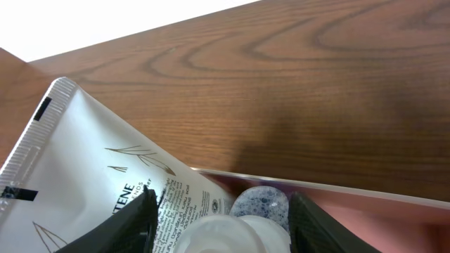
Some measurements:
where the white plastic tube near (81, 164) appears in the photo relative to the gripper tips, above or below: above
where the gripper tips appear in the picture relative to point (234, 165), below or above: below
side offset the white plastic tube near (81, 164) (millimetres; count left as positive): +49
